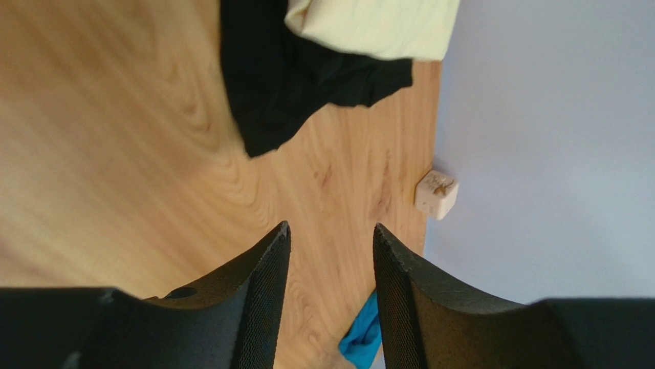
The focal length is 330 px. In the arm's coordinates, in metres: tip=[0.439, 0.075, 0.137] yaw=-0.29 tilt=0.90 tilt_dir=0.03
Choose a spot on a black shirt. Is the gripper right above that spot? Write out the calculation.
Black shirt: at (292, 84)
Going straight down, the gripper lands at: (183, 142)
Gap right in the picture ≈ 0.075 m
Gap up in the picture ≈ 0.024 m
Picture right, in the arm's axes = (cos(yaw), sin(yaw)) = (cos(-0.29), sin(-0.29)) = (0.958, -0.286)
Picture up, in the arm's axes = (-sin(yaw), cos(yaw)) = (0.286, 0.958)
Move = gap right × picture right + gap up × picture up = 0.075 × (0.958, -0.286) + 0.024 × (0.286, 0.958) = (0.079, 0.002) m
Goal = tip + move = (0.439, 0.075) + (0.079, 0.002) = (0.518, 0.077) m
Length of the move = √(0.079² + 0.002²) = 0.079 m
Lined up (within 0.02 m)? 0.079 ≥ 0.02, so no
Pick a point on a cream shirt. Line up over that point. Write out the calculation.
Cream shirt: at (376, 26)
Going straight down, the gripper lands at: (183, 142)
Gap right in the picture ≈ 0.127 m
Gap up in the picture ≈ 0.059 m
Picture right, in the arm's axes = (cos(yaw), sin(yaw)) = (cos(-0.29), sin(-0.29)) = (0.958, -0.286)
Picture up, in the arm's axes = (-sin(yaw), cos(yaw)) = (0.286, 0.958)
Move = gap right × picture right + gap up × picture up = 0.127 × (0.958, -0.286) + 0.059 × (0.286, 0.958) = (0.139, 0.020) m
Goal = tip + move = (0.439, 0.075) + (0.139, 0.020) = (0.578, 0.095) m
Length of the move = √(0.139² + 0.020²) = 0.140 m
Lined up before the move (within 0.02 m)? 0.140 ≥ 0.02, so no
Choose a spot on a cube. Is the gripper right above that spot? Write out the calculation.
Cube: at (436, 192)
Going straight down, the gripper lands at: (183, 142)
Gap right in the picture ≈ 0.368 m
Gap up in the picture ≈ -0.229 m
Picture right, in the arm's axes = (cos(yaw), sin(yaw)) = (cos(-0.29), sin(-0.29)) = (0.958, -0.286)
Picture up, in the arm's axes = (-sin(yaw), cos(yaw)) = (0.286, 0.958)
Move = gap right × picture right + gap up × picture up = 0.368 × (0.958, -0.286) + (-0.229) × (0.286, 0.958) = (0.287, -0.325) m
Goal = tip + move = (0.439, 0.075) + (0.287, -0.325) = (0.726, -0.250) m
Length of the move = √(0.287² + (-0.325)²) = 0.434 m
Lined up (within 0.02 m)? 0.434 ≥ 0.02, so no
